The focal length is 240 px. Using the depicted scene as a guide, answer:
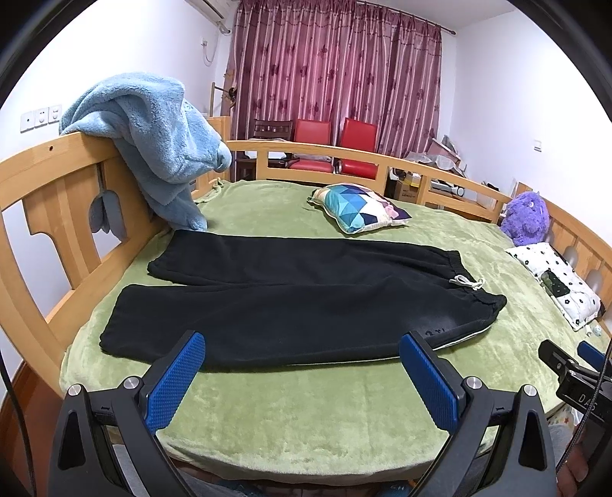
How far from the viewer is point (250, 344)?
38.9cm

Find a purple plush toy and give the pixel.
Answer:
[526,218]

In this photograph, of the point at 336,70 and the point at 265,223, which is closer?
the point at 265,223

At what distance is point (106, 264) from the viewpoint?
45.6 cm

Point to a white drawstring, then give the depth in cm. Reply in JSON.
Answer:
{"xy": [467, 283], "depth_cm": 58.0}

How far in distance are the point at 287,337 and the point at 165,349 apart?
224 mm

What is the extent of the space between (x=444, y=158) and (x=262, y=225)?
2.05 metres

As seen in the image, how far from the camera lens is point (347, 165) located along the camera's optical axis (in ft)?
6.09

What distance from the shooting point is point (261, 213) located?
91.8 centimetres

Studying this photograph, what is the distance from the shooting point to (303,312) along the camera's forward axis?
464 millimetres

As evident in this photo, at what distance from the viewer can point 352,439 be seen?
0.27 meters

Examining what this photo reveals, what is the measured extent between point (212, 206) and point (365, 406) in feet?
3.06

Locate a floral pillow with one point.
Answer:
[558,283]

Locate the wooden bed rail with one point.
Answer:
(46, 183)

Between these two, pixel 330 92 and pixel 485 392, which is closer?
pixel 485 392

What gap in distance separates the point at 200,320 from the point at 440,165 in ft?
7.64

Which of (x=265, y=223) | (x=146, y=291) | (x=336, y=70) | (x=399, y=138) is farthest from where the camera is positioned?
(x=399, y=138)

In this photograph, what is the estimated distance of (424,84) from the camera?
178.3 centimetres

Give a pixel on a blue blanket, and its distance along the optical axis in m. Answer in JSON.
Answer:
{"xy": [152, 138], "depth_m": 0.384}

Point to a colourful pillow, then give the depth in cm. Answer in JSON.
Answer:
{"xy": [359, 206], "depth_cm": 84.2}

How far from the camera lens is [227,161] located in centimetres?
62.4

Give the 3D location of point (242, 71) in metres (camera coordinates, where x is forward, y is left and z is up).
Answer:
(1.827, 0.635, 2.082)

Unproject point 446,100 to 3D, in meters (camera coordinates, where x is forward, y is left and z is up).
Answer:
(1.856, -1.692, 1.942)
